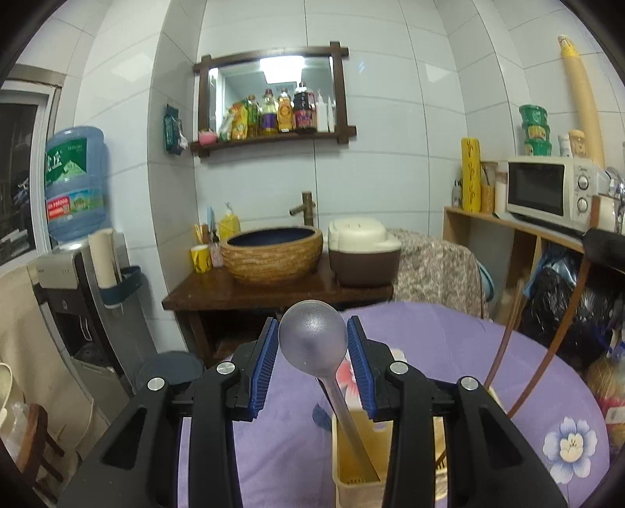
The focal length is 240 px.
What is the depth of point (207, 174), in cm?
103.0
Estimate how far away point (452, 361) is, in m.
0.37
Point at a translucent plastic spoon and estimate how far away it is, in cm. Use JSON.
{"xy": [311, 332], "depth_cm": 11.8}
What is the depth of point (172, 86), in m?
0.67
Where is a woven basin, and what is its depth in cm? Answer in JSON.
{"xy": [274, 254], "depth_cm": 72.4}
